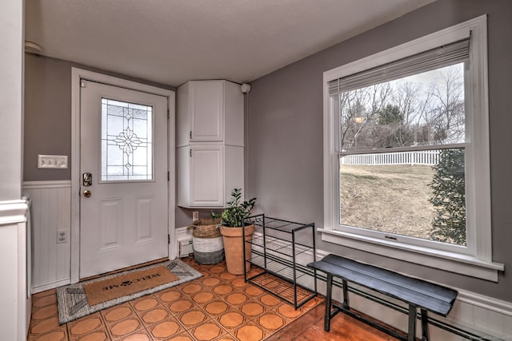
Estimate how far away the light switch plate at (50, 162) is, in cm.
227.5
